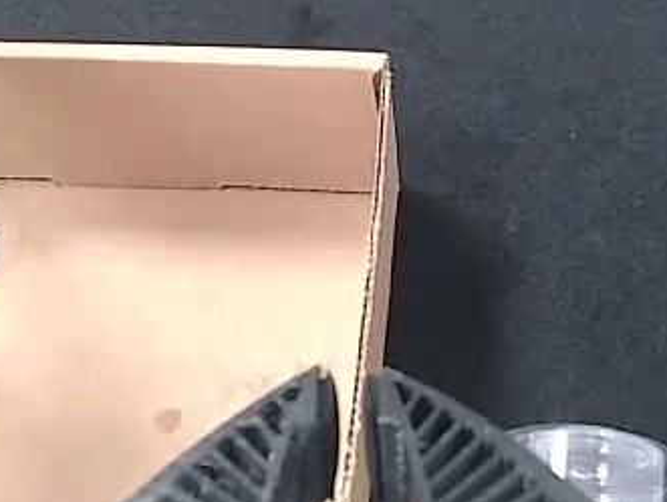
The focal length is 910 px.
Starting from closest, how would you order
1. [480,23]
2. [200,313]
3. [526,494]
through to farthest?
[526,494], [200,313], [480,23]

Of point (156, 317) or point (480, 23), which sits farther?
point (480, 23)

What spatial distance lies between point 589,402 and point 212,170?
0.115 metres

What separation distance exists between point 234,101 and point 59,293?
0.063 meters

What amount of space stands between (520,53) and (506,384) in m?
0.106

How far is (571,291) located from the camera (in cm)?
23.1

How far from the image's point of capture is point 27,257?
0.872 feet

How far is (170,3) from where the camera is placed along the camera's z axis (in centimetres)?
29.8

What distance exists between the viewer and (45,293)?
229 mm

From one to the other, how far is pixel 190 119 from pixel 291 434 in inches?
5.69

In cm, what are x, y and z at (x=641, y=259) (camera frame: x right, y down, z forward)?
(8.0, 0.2, 23.3)

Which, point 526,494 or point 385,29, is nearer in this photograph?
point 526,494

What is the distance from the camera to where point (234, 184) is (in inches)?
9.77

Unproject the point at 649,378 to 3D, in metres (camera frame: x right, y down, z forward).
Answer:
(0.077, 0.031, 0.218)

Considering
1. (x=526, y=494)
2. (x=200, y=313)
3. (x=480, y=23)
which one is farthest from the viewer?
(x=480, y=23)

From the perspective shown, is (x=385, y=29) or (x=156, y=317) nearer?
(x=156, y=317)

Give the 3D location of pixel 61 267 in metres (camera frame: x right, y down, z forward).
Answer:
(-0.072, 0.004, 0.250)

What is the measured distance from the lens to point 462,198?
0.818ft

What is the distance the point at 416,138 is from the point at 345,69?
0.164ft

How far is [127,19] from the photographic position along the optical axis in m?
0.297

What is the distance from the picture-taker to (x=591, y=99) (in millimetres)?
260

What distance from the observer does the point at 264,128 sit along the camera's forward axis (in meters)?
0.242

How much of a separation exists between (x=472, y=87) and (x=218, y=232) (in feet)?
0.296
